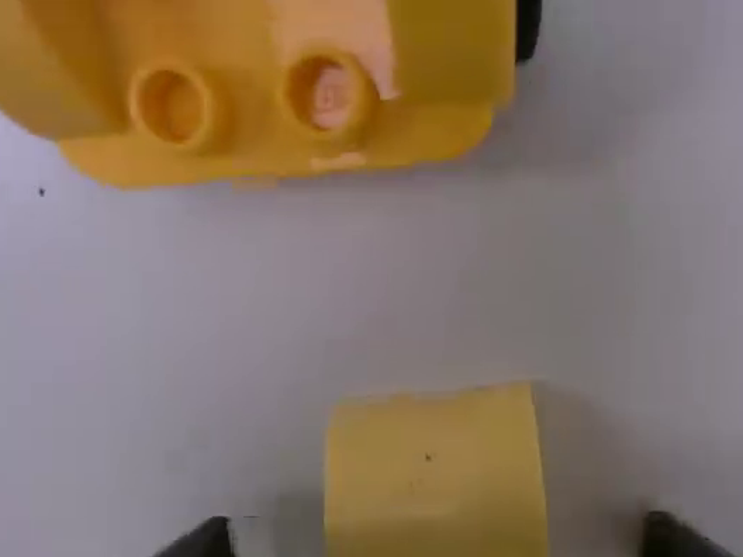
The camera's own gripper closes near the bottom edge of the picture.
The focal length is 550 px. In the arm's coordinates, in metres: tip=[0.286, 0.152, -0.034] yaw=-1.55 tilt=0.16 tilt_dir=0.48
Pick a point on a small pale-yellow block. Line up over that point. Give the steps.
Small pale-yellow block: pixel (438, 485)
Where the gripper would land: (440, 546)
Gap right in the image ≈ 0.001 m
Gap up in the image ≈ 0.021 m
Image right, in the arm's axes = (cos(yaw), sin(yaw)) = (cos(-1.55), sin(-1.55)) = (0.021, -1.000)
Image up, in the arm's axes = (-sin(yaw), cos(yaw)) = (1.000, 0.021)
Move = gap right × image right + gap up × image up = 0.001 × (0.021, -1.000) + 0.021 × (1.000, 0.021) = (0.021, -0.001) m
New position = tip + move = (0.286, 0.152) + (0.021, -0.001) = (0.307, 0.151) m
Distance to move = √(0.021² + (-0.001)²) = 0.021 m
Lined up before moving (within 0.02 m)? 0.021 ≥ 0.02, so no
